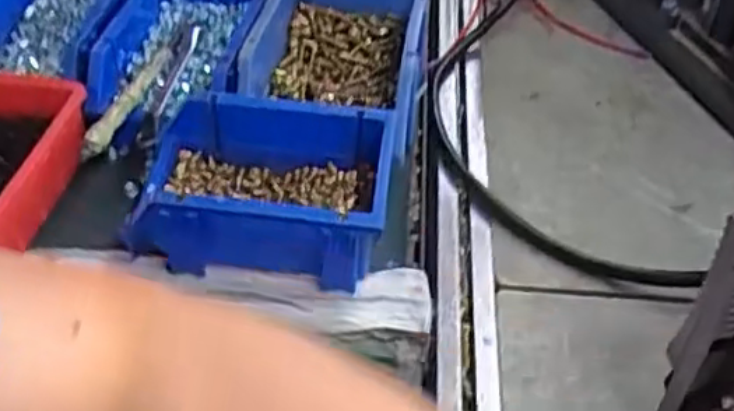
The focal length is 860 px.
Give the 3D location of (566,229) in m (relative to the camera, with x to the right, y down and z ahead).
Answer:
(0.146, 0.018, 0.625)

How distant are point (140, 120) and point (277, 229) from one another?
6.41 inches

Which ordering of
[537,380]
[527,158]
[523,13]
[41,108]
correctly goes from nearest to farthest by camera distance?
[537,380], [41,108], [527,158], [523,13]

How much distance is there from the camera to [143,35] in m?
0.677

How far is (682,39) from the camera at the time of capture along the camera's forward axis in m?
0.810

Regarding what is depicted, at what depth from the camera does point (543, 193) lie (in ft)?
2.145

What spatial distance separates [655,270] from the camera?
59.1 centimetres

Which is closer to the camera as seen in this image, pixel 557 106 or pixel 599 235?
pixel 599 235

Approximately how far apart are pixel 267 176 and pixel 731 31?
1.469 ft

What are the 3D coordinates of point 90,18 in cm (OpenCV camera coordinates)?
(-22.2, -15.0, 69.5)

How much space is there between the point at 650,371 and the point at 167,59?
417 mm

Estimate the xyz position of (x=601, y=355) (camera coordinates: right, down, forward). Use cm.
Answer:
(15.2, 9.7, 55.5)

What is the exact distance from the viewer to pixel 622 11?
2.913ft

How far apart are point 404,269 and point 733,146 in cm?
30.9

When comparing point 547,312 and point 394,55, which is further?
point 394,55

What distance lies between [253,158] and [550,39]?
1.182ft

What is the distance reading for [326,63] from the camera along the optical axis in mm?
692

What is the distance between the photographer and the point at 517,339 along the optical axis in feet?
1.836

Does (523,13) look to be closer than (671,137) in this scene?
No

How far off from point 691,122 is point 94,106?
0.485 metres

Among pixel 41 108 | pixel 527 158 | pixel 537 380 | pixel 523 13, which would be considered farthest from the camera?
pixel 523 13

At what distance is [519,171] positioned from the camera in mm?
664

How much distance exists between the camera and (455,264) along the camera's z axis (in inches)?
24.42
